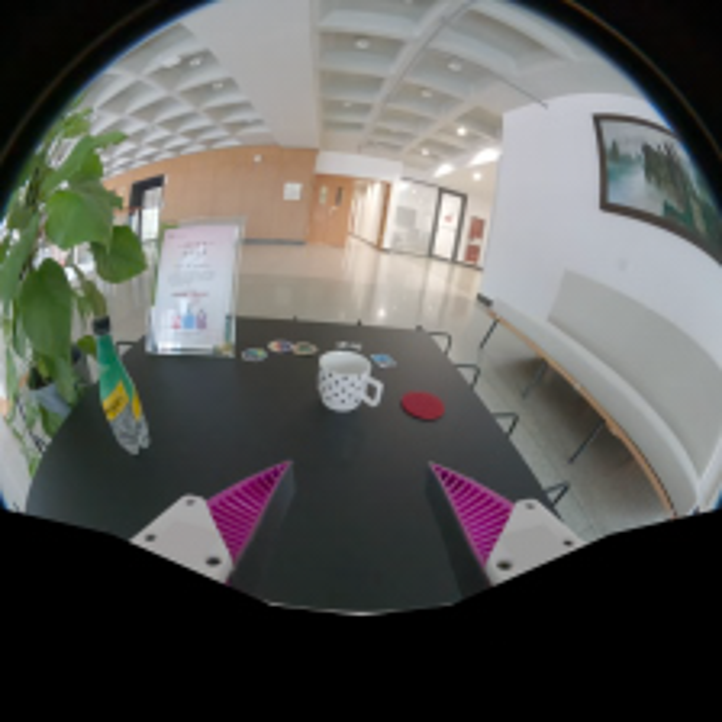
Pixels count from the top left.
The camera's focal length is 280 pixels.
Input: How far is the surface at [298, 207] from the white sign board at [198, 291]?
Output: 722.0 cm
Input: What's the z-distance of the white sign board at [198, 291] from the camera?
Output: 56.8 cm
Input: Taking depth into account, what's the distance between the white mug at [346, 381] and the surface at [585, 385]?
Output: 113.7 cm
Input: I'm trying to tell which is farther from the camera, the surface at [249, 381] or the surface at [559, 243].
Output: the surface at [559, 243]
Input: closer to camera: the surface at [543, 478] or the white mug at [346, 381]?
Output: the white mug at [346, 381]
Input: From where the camera sits, does the surface at [156, 191] lie nearer than the surface at [585, 385]? Reply YES or NO.
Output: NO
Input: Distance of the surface at [298, 207] from camera < 1000 cm? Reply YES or NO.
Output: YES
Input: The surface at [269, 149] is how far from the camera?
Output: 558.4 cm
